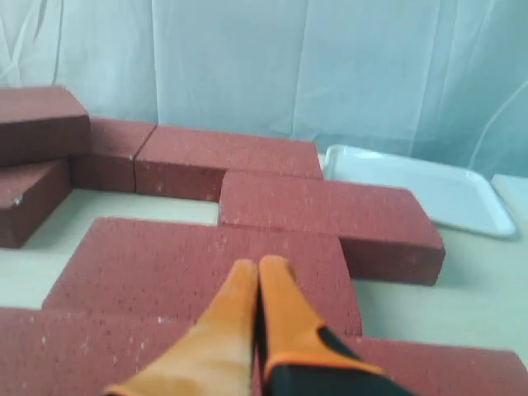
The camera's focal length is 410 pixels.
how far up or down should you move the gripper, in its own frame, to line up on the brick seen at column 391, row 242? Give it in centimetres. Down 13.0 cm.
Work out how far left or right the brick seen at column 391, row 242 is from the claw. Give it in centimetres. Right 13.2 cm.
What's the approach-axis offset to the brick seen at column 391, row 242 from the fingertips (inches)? ~10.3 in.
